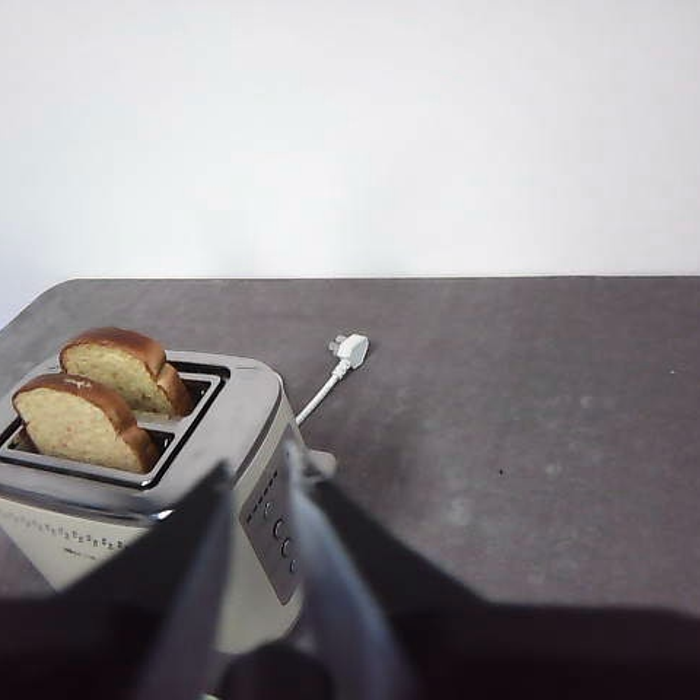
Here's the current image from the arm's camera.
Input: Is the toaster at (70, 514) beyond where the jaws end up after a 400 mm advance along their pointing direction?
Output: No.
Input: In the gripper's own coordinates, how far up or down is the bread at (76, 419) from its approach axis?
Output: 6 in down.
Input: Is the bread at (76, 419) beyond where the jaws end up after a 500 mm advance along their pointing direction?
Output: No.
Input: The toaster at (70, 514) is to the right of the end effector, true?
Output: No.
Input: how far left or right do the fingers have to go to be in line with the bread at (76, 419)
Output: 5 in to the left.
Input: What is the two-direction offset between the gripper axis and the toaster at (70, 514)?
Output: 5 in to the left; 7 in down.
